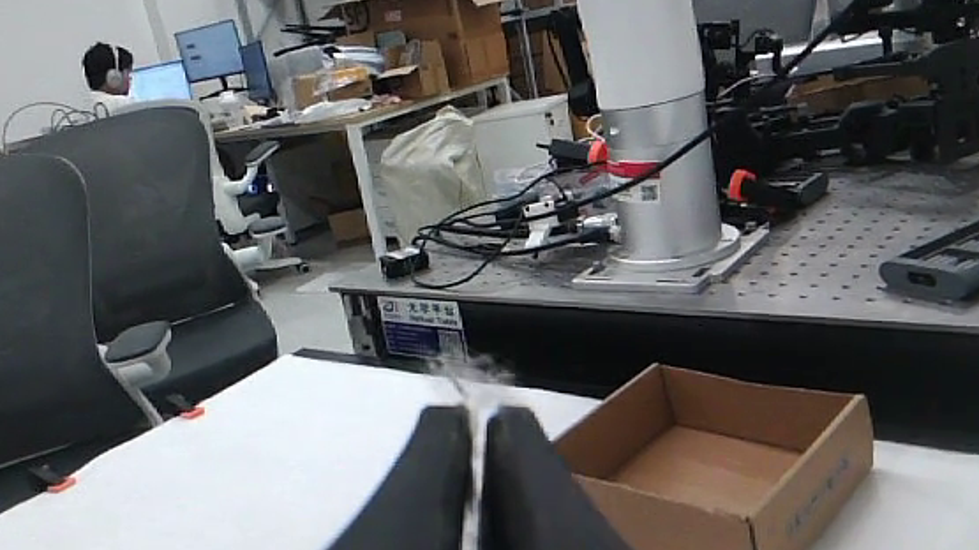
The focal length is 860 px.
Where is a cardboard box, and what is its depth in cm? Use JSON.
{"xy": [417, 66], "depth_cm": 368.1}
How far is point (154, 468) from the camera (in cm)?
76.9
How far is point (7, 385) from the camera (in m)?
1.555
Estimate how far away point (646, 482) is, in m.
0.587
